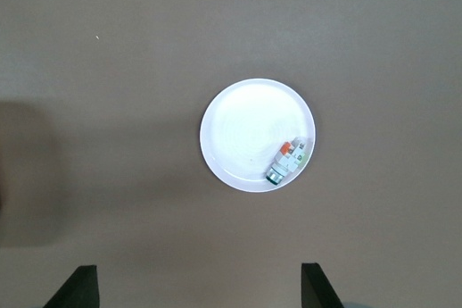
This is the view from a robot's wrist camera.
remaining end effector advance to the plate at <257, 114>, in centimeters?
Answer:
40.8 centimeters
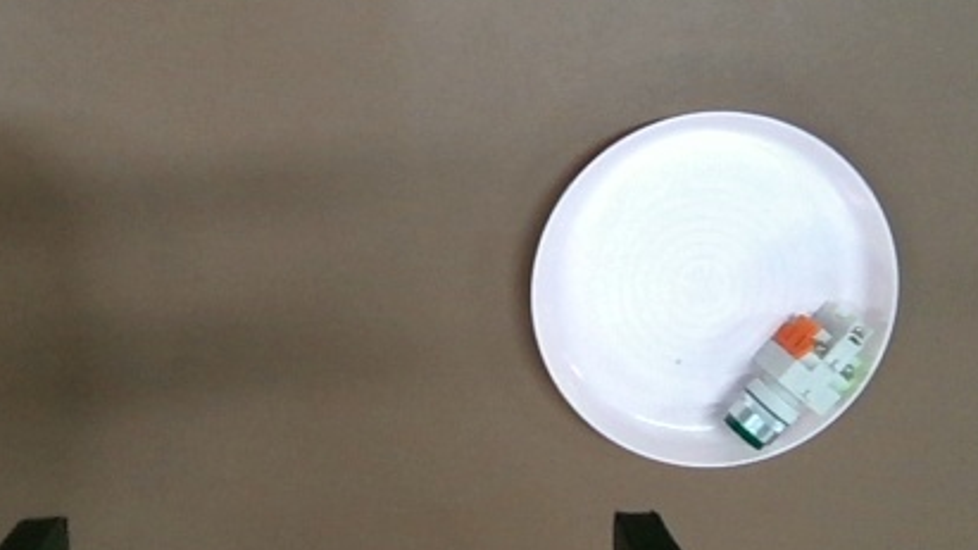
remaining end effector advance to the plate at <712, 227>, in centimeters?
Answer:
31.6 centimeters
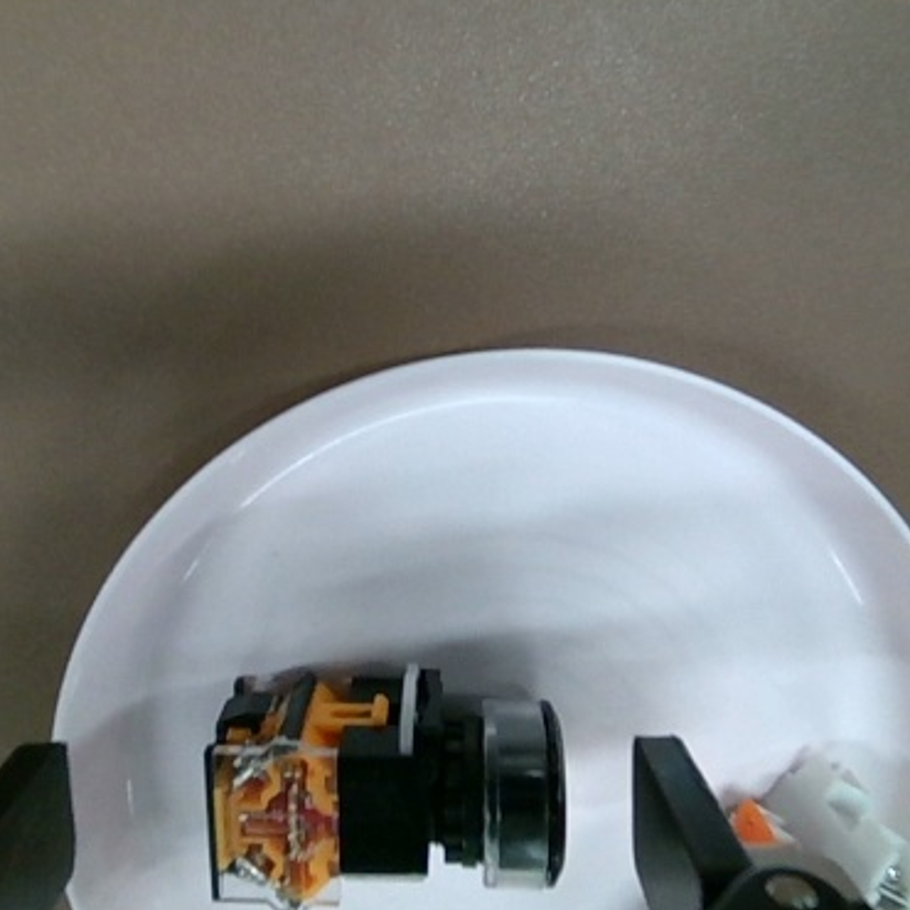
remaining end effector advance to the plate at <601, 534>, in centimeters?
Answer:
3.4 centimeters
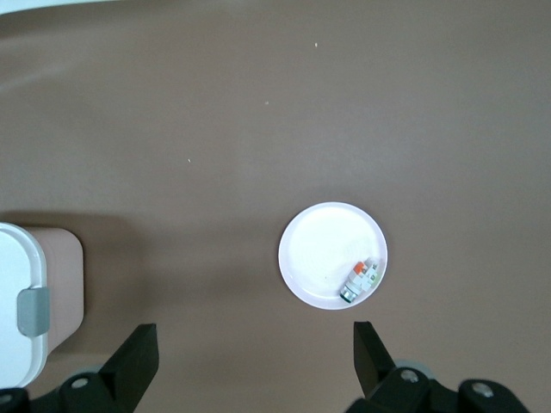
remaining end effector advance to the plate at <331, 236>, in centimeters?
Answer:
41.4 centimeters
